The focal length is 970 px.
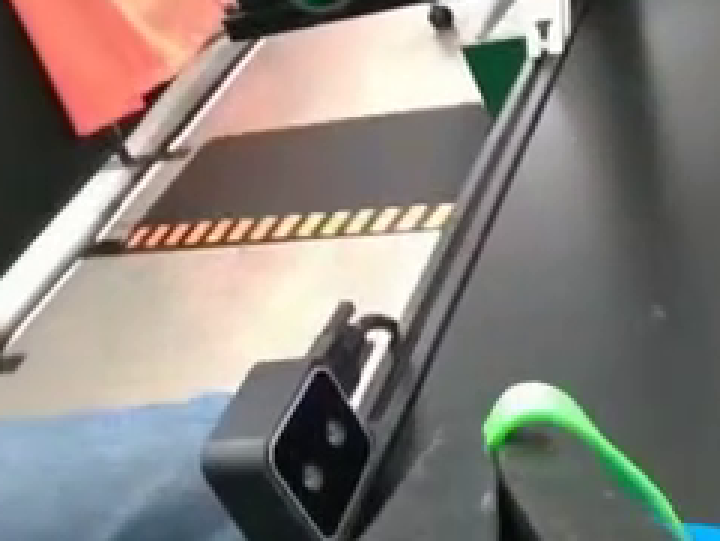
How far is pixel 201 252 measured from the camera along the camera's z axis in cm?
205.4

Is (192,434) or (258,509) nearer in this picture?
(258,509)

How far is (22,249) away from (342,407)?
6.073 ft

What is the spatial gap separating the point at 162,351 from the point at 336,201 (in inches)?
19.47

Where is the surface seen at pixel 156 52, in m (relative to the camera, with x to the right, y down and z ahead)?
(-0.421, -0.451, 2.039)

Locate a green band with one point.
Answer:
(536, 407)

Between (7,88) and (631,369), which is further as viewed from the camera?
(7,88)

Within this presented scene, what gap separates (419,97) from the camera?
2.302 meters

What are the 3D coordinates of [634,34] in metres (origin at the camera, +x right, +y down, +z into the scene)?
(0.146, -0.125, 0.517)

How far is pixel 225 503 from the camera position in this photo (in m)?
0.289

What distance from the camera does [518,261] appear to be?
396 mm

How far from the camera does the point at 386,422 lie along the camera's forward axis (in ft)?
1.126

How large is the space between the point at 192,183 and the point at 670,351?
6.854 feet

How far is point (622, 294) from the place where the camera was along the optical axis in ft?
1.169

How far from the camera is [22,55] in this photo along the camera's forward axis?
1937mm

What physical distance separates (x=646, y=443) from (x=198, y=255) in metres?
1.815

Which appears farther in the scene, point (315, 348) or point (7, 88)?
point (7, 88)

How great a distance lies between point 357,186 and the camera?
2058 millimetres
